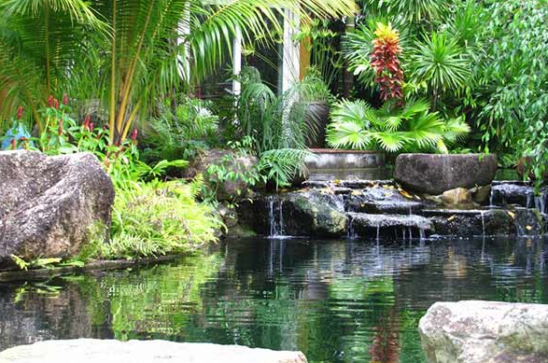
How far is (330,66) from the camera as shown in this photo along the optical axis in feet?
67.3

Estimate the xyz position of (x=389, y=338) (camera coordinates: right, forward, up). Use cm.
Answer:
(73, 584, -98)

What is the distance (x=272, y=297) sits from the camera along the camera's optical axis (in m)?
7.55

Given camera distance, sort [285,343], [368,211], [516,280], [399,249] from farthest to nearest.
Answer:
[368,211]
[399,249]
[516,280]
[285,343]

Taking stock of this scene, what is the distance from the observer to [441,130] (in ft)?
54.1

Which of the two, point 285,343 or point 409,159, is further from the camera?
point 409,159

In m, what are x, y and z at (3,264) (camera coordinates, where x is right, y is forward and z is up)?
(-2.50, 8.56, -0.77)

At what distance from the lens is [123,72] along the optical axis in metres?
11.9

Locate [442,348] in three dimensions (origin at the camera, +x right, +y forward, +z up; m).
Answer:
(0.56, 3.12, -0.56)

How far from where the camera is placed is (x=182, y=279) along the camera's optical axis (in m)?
8.53

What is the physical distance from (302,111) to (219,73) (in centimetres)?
593

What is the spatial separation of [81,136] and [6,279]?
9.37 feet

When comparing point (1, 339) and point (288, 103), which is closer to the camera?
point (1, 339)

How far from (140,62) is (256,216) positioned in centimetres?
302

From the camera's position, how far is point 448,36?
1744 centimetres

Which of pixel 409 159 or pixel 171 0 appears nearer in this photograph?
pixel 171 0

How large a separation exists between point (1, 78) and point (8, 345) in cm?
671

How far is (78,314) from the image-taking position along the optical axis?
656 centimetres

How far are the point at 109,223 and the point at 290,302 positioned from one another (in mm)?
3106

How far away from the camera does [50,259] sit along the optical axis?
8.82 meters

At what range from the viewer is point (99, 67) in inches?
472

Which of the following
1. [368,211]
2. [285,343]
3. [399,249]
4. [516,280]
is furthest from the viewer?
[368,211]

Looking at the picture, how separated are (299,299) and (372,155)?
33.2ft
